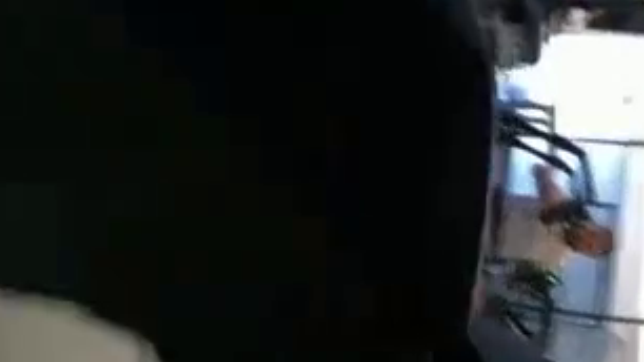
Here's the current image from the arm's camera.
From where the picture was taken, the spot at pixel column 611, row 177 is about 3.34 metres away.
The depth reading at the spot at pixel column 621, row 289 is 3.26 metres.
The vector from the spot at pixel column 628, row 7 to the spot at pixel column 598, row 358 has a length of 1.72 metres.
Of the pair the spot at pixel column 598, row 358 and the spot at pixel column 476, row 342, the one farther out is the spot at pixel column 598, row 358.
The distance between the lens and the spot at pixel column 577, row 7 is 2.73 metres.
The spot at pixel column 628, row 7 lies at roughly 2.67 metres from the camera.
